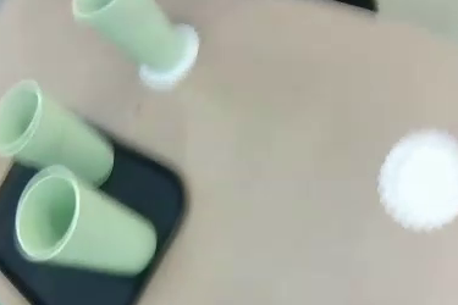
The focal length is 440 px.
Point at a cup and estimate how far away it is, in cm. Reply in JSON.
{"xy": [36, 132], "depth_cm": 46.4}
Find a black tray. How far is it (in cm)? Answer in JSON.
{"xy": [103, 298], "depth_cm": 55.0}
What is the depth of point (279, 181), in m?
0.49
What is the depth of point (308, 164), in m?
0.48
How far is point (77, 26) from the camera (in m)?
0.73
